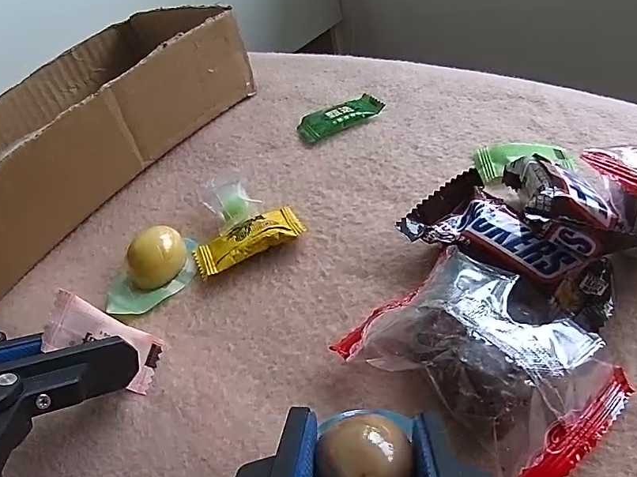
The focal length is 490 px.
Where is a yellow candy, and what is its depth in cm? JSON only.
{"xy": [274, 227], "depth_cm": 19.4}
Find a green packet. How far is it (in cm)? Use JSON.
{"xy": [322, 124], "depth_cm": 25.1}
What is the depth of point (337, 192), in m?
0.218
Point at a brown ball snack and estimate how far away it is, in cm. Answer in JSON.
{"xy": [362, 452], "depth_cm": 10.7}
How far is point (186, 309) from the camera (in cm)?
18.8
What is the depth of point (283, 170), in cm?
23.6
